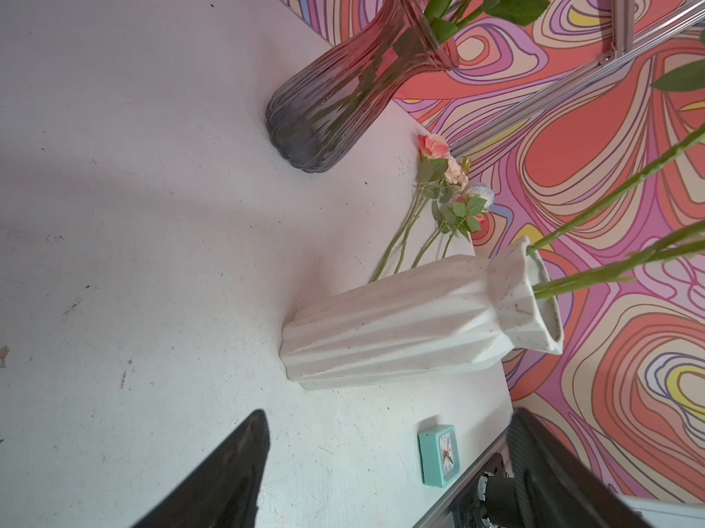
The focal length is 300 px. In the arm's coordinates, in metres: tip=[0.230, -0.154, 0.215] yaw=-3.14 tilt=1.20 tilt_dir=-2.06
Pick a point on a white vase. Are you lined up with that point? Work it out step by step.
White vase: at (444, 317)
Spot straight below the gripper: (157, 433)
Offset right in the image ~ 0.085 m
Offset up in the image ~ 0.060 m
Image right, in the arm's axes = (cos(yaw), sin(yaw)) = (cos(-3.14), sin(-3.14)) = (-1.000, -0.002)
Image up, in the arm's axes = (-sin(yaw), cos(yaw)) = (0.002, -1.000)
Move = offset right * image right + offset up * image up = 0.085 * (-1.000, -0.002) + 0.060 * (0.002, -1.000) = (-0.085, -0.060) m
Goal = tip + move = (0.230, -0.154) + (-0.085, -0.060) = (0.145, -0.214) m
Length of the move = sqrt((-0.085)**2 + (-0.060)**2) = 0.104 m
Lined up (within 0.02 m)? 0.104 >= 0.02, so no
